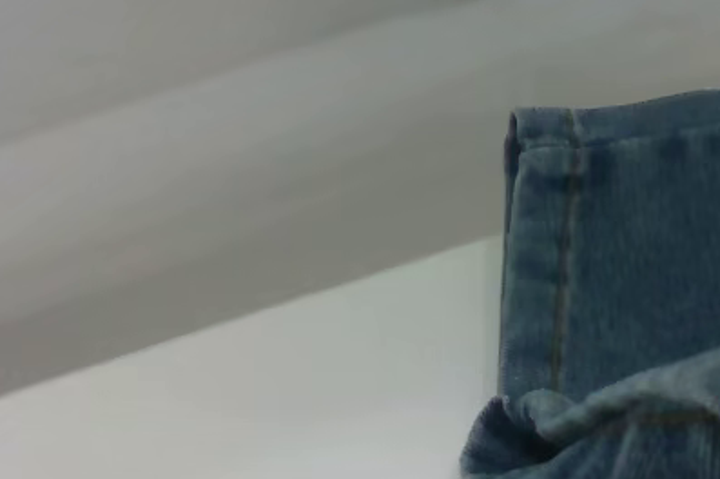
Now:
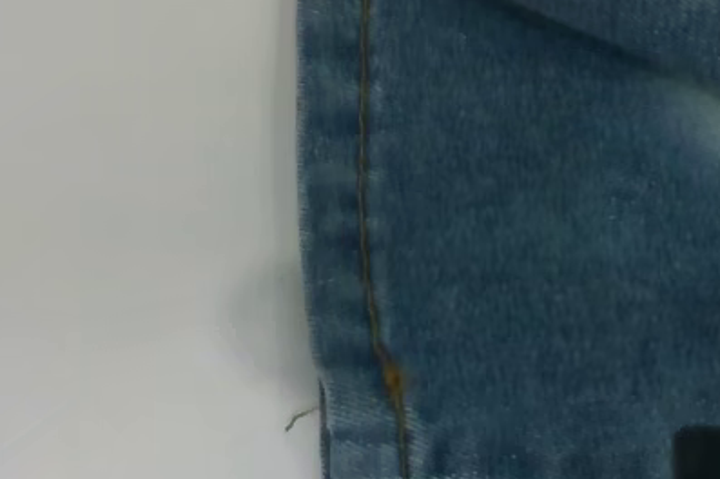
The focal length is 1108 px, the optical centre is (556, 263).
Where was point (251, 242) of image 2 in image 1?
out of view
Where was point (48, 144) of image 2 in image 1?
[290, 476]
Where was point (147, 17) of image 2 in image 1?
[377, 371]
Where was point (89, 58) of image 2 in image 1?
[329, 405]
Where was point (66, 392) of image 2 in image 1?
out of view
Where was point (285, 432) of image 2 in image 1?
out of view
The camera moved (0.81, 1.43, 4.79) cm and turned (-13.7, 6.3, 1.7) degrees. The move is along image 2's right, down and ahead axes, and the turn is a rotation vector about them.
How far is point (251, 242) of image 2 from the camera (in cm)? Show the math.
Same point in image 1: out of view, so can't triangulate
Estimated depth ≈ 24.4 cm
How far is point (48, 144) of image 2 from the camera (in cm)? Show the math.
Same point in image 1: (290, 476)
Lens distortion: small
Without the rotation = (290, 476) rotated by (13.7, -6.3, -1.7) degrees = (165, 220)
Parallax in x = 165 − 48 = 117 px
Pixels from centre = 165 − 556 = -391 px
Depth = (focal length × move right − pixels from centre × move ahead) ÷ parallax = (1108 × 0.81 − (-391) × 4.79) ÷ 117 = (897.48 − (-1872.89)) ÷ 117 = 2770.37 ÷ 117 = 23.7 cm
